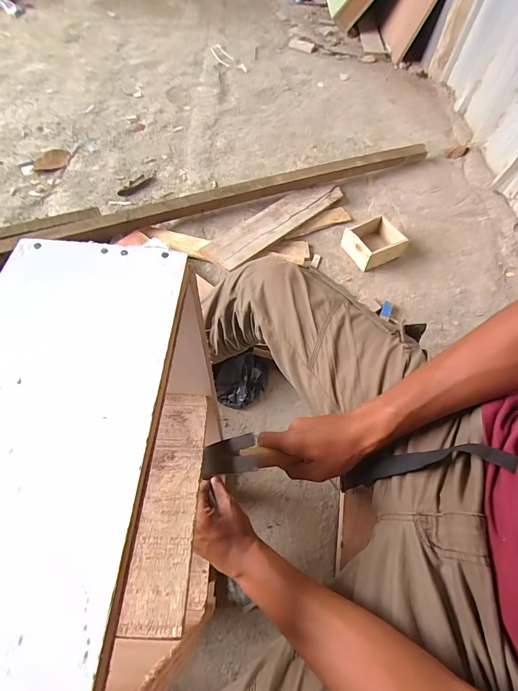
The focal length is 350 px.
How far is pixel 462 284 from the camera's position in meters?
0.983

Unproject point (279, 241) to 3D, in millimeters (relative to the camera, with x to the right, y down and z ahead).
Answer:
(58, -298, 1001)

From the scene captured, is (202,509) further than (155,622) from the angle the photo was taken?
Yes

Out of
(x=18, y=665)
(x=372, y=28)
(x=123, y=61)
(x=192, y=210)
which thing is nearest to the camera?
(x=18, y=665)

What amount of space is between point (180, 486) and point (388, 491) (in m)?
0.247

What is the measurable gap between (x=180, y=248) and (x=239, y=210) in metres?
0.229

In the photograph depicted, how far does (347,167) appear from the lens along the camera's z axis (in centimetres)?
116.3

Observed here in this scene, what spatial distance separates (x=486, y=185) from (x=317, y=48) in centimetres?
117.6

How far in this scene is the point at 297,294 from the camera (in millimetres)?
530

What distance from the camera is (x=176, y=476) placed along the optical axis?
1.058 ft

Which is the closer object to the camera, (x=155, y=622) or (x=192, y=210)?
(x=155, y=622)

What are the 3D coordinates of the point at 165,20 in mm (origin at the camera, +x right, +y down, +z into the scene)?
(-491, -1707, 1831)

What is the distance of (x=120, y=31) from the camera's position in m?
1.791

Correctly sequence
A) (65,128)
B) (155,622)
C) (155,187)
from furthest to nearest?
(65,128) > (155,187) > (155,622)

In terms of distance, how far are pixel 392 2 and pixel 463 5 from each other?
0.496 metres

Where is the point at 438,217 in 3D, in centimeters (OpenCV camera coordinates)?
(58.0, -41.3, 112.6)

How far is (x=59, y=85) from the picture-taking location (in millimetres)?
1475

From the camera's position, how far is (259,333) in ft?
1.911

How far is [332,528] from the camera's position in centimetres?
66.1

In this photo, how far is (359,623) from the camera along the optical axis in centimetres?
30.3

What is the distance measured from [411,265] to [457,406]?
0.742 meters

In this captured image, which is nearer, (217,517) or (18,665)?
(18,665)

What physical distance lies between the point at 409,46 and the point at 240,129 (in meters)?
1.006
